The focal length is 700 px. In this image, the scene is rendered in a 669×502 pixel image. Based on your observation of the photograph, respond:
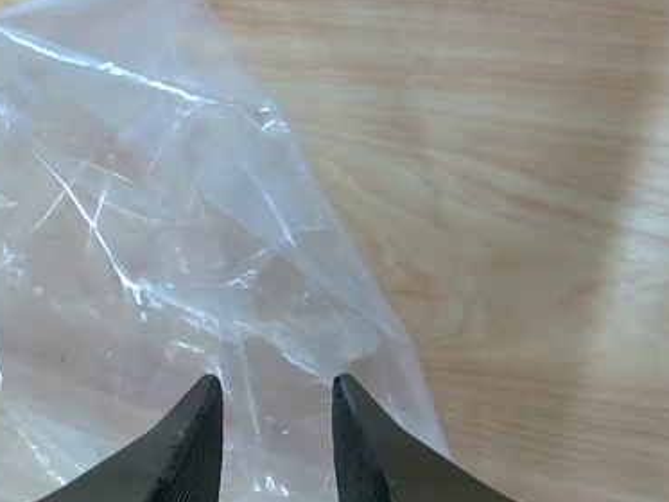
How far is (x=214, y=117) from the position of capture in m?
0.160

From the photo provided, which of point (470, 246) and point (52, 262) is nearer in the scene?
point (470, 246)

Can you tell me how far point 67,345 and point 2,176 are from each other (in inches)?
1.95

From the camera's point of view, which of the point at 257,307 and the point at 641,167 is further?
the point at 257,307

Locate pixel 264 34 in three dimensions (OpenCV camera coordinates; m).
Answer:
(-0.015, -0.046, 0.152)

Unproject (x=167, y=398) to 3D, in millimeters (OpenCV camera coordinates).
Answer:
(-45, 40, 184)

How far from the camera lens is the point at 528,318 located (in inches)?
5.78

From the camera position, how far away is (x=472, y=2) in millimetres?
138

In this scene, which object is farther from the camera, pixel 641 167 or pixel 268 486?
pixel 268 486

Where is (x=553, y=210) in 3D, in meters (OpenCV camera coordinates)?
(0.043, -0.008, 0.141)

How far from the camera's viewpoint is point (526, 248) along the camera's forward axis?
0.144 metres

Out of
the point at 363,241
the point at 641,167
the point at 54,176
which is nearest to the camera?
the point at 641,167

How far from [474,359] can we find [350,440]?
49 millimetres

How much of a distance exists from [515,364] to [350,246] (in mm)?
44

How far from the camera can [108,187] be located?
17.4cm

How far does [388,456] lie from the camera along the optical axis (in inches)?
3.85

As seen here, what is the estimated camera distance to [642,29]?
130mm

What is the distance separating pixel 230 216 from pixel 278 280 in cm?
1.9

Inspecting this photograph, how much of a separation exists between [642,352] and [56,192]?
144mm

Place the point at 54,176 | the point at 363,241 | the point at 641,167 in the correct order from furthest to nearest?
1. the point at 54,176
2. the point at 363,241
3. the point at 641,167

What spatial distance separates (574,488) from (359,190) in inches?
3.14

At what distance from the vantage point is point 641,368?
14.2 cm

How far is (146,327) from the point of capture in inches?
7.13
